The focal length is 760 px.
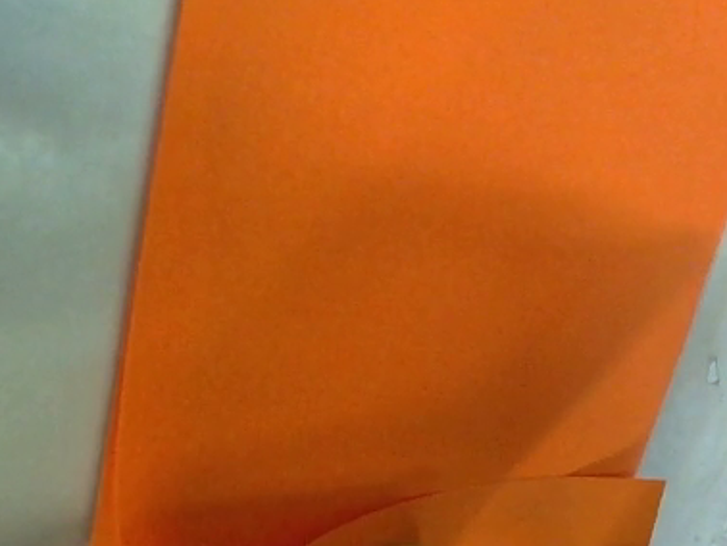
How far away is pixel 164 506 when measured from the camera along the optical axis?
0.210ft

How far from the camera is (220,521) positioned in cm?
6.9

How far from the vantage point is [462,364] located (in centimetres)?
8.9

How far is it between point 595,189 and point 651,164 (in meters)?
0.015

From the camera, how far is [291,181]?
0.065 meters

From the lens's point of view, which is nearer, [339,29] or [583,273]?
[339,29]

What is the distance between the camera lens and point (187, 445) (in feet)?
0.210

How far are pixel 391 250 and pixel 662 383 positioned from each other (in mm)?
80

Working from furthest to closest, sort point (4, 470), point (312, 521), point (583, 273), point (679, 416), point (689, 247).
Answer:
point (679, 416)
point (689, 247)
point (583, 273)
point (312, 521)
point (4, 470)

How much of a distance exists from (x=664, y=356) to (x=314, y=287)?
0.085m

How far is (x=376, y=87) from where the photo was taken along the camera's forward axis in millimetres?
68

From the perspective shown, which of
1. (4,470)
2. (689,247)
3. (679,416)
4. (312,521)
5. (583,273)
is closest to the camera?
(4,470)

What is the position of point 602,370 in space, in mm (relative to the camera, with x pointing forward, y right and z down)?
(115, 37, 15)

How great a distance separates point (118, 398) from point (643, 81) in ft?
0.260

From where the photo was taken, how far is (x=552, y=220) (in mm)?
94

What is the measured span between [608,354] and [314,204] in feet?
0.218

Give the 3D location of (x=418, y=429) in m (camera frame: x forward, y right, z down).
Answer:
(0.086, 0.006, 0.018)

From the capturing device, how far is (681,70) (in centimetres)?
10.8

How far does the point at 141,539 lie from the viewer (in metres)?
0.063

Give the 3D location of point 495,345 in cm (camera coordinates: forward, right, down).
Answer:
(9.3, 1.6, 0.9)

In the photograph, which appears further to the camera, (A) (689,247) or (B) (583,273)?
(A) (689,247)

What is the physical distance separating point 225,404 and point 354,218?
0.80 inches
